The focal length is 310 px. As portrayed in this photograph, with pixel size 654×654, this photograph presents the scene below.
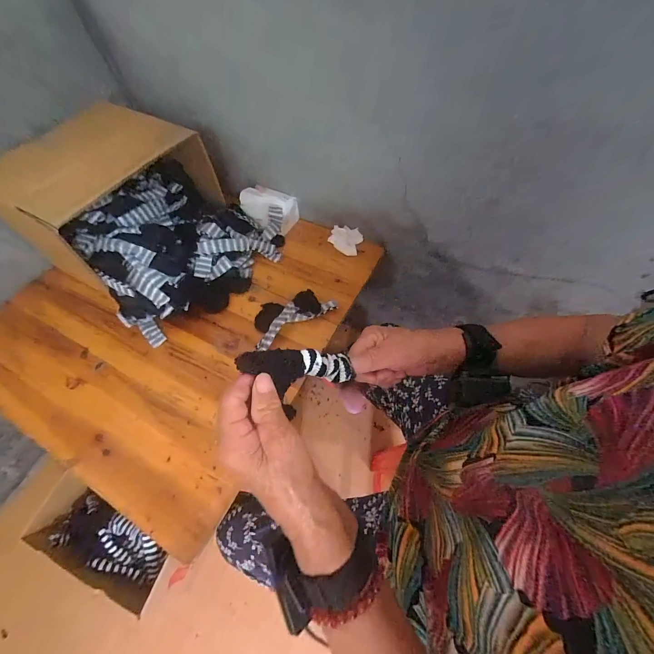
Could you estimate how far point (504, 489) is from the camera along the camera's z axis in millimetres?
252

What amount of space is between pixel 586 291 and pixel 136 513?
0.909 m

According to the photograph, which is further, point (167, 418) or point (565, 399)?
point (167, 418)

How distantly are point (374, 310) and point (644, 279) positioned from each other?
615 millimetres

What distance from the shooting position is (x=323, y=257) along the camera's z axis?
0.783 metres

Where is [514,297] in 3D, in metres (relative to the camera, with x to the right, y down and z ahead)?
(0.430, -0.067, 0.702)

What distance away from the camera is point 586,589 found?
0.541ft

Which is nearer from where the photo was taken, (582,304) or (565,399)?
(565,399)

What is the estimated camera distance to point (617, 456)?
200 millimetres

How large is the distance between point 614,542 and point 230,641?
3.315 feet

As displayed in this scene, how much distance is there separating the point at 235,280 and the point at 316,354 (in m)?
0.502

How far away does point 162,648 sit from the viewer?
74.8cm

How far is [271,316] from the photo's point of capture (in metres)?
0.679

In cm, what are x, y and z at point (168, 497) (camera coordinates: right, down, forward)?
(-26.3, 28.4, 50.8)

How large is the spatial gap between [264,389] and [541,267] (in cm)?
62.7

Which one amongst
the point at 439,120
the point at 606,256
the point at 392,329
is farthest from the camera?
the point at 606,256

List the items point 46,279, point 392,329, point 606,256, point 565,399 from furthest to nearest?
point 46,279
point 606,256
point 392,329
point 565,399

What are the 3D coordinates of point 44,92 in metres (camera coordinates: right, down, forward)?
(-0.595, -0.493, 0.646)

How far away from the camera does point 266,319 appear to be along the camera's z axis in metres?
0.678

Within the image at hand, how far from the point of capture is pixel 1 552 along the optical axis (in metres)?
0.820

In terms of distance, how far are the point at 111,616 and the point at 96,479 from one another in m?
0.560

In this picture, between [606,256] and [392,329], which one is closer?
[392,329]

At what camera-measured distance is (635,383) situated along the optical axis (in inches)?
9.41
